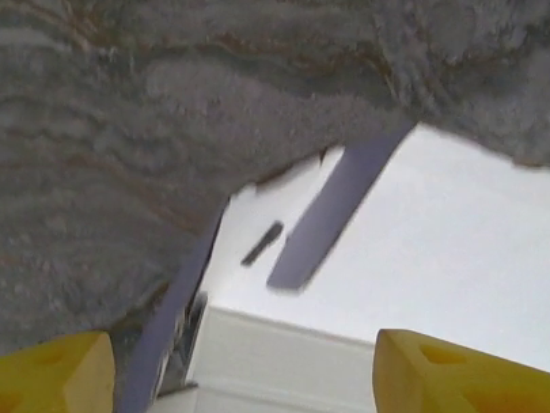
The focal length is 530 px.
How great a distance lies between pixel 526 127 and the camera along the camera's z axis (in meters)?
0.395

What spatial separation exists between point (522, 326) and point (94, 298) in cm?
20.9

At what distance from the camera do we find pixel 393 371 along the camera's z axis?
8.7 cm

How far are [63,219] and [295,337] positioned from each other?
0.136m

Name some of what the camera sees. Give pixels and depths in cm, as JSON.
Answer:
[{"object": "box", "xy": [473, 242], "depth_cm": 20.4}]

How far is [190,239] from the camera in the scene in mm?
284

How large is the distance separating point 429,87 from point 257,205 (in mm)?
243

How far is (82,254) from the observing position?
26.1cm

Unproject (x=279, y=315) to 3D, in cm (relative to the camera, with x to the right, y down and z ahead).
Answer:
(0.1, 5.7, 28.5)

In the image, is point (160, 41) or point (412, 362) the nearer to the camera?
point (412, 362)

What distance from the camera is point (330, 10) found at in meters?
0.355

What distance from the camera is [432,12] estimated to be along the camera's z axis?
1.277ft

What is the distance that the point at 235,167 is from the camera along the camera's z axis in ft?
0.992

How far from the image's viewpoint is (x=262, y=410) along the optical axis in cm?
27.7

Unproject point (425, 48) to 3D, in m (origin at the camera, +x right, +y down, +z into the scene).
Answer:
(0.107, -0.113, 0.379)

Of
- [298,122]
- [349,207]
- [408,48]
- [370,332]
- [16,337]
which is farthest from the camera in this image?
[408,48]

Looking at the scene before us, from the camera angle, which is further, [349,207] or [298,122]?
[298,122]

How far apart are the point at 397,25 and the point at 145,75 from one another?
0.186 metres
